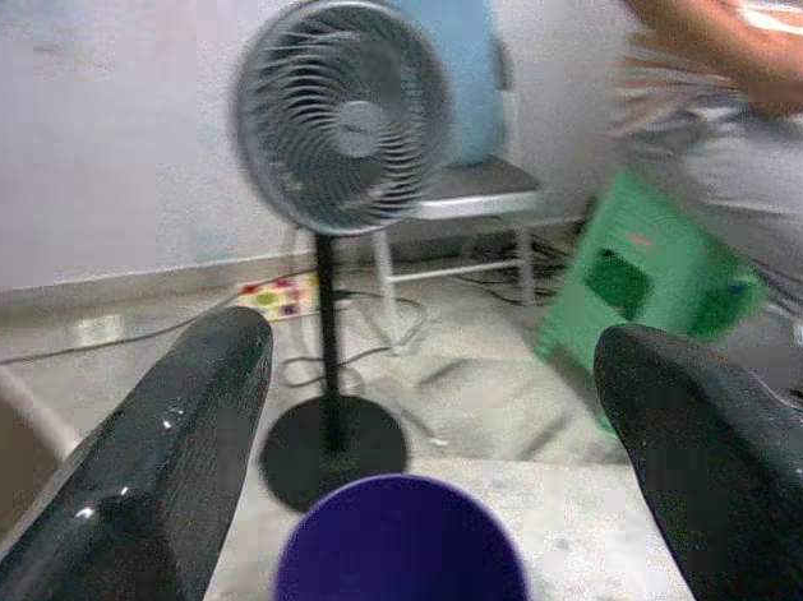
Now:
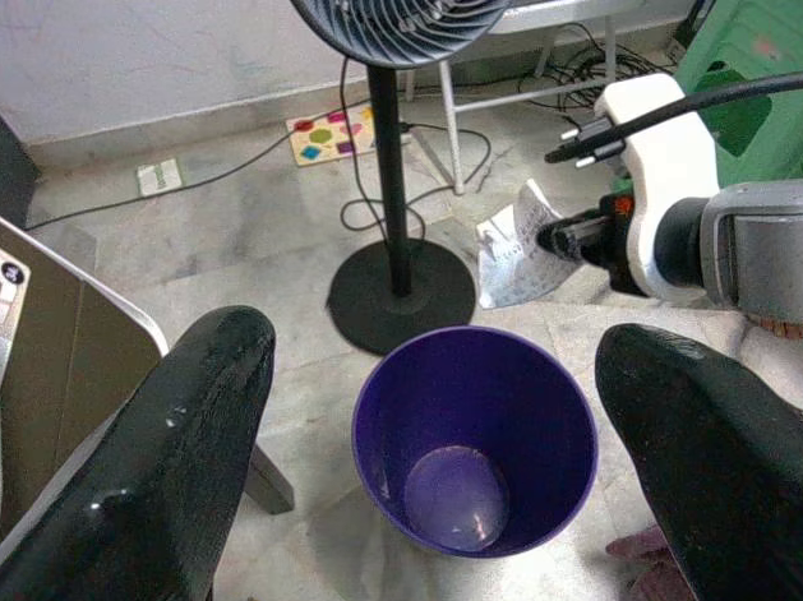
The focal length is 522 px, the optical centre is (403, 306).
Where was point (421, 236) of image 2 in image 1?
[358, 393]
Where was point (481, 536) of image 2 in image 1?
out of view
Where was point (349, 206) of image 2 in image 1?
[288, 363]
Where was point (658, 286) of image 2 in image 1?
moved
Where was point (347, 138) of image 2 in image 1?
[293, 301]
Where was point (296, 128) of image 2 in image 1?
[244, 291]
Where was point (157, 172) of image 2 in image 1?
[97, 326]
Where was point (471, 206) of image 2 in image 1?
[406, 366]
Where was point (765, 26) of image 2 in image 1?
[637, 225]
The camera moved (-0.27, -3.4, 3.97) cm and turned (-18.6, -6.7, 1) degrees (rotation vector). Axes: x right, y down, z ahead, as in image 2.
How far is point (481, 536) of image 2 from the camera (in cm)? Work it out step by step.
In image 1: out of view, so can't triangulate
Depth ≈ 77.3 cm
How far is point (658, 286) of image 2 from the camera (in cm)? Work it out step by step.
In image 1: it moved, so can't triangulate
Depth ≈ 27.0 cm
